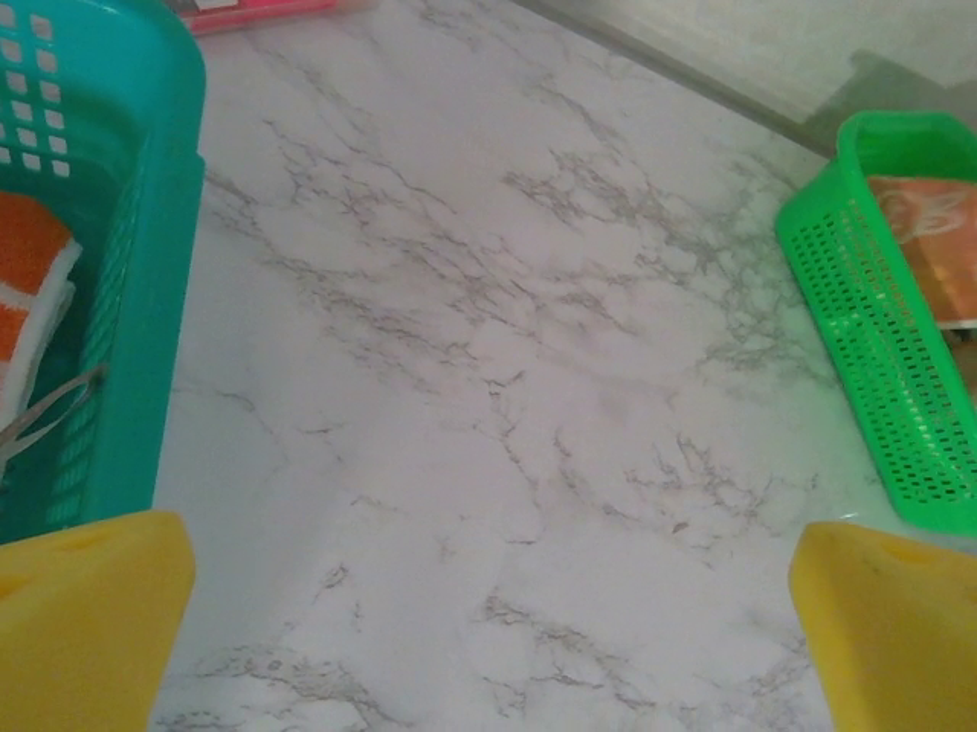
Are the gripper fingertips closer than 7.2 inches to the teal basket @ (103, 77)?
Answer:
no
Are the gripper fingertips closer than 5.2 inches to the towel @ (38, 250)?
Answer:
no
